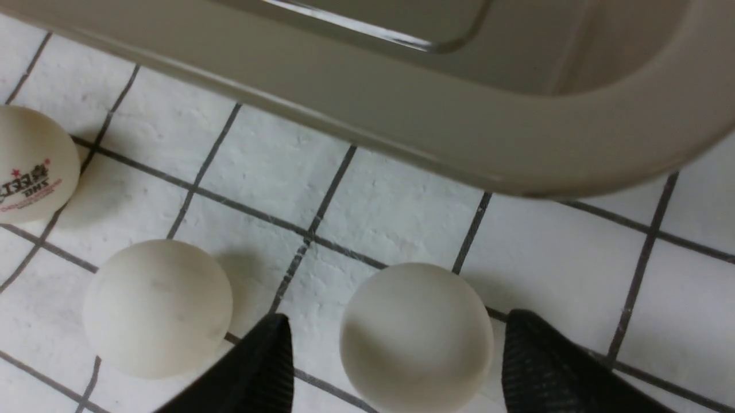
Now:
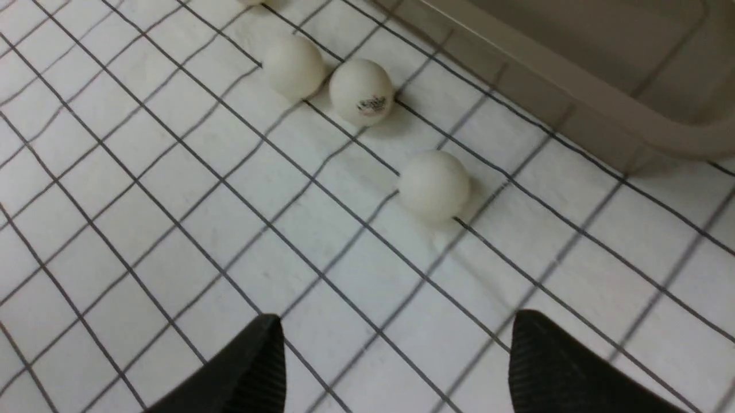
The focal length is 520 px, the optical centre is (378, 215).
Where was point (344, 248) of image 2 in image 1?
out of view
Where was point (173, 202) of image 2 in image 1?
out of view
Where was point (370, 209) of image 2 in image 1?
[87, 368]
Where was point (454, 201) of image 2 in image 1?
[192, 337]
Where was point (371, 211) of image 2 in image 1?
[91, 371]
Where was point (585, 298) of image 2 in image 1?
out of view
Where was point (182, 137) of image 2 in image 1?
out of view
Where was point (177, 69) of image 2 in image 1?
out of view
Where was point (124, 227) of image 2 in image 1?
out of view
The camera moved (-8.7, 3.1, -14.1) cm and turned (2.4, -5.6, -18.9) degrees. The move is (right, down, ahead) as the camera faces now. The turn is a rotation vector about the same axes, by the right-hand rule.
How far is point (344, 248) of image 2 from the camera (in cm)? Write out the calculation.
Match in image 1: out of view, so can't triangulate
Depth by eye ≈ 31.6 cm
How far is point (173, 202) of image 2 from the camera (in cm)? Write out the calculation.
Match in image 1: out of view, so can't triangulate
Depth by eye ≈ 34.8 cm
